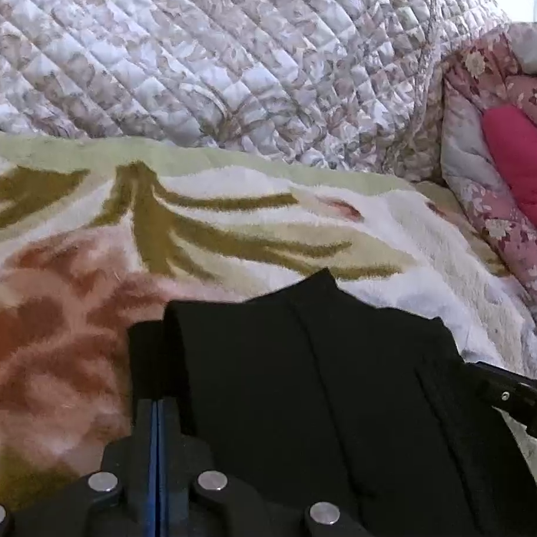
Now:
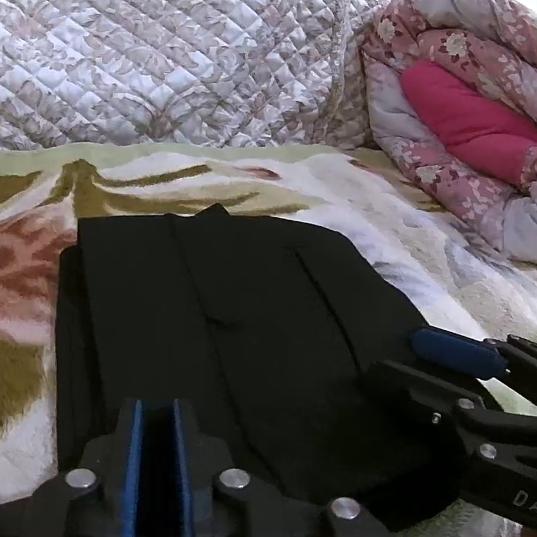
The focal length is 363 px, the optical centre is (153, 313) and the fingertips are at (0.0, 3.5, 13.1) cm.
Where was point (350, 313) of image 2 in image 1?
[465, 452]
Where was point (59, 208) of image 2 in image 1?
[117, 235]
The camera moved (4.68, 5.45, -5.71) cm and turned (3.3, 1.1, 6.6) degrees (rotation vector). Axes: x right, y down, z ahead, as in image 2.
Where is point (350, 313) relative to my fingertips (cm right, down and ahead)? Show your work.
Match in image 1: (465, 452)
Lens distortion: too large to triangulate
Estimated depth ≈ 16.8 cm
Right of the camera ≈ 10.1 cm
Down from the camera ≈ 0.0 cm
Offset = (right, down, depth) - fingertips = (10.1, 0.0, 16.8) - (0.0, 3.5, 13.1) = (10.1, -3.5, 3.7) cm
Between the fingers? no
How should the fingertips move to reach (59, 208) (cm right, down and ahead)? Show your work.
Match in image 1: (117, 235)
Lens distortion: too large to triangulate
Estimated depth ≈ 29.4 cm
Right of the camera ≈ -8.1 cm
Down from the camera ≈ -9.0 cm
Offset = (right, down, depth) - fingertips = (-8.1, -9.0, 29.4) - (0.0, 3.5, 13.1) = (-8.1, -12.5, 16.3) cm
Between the fingers? no
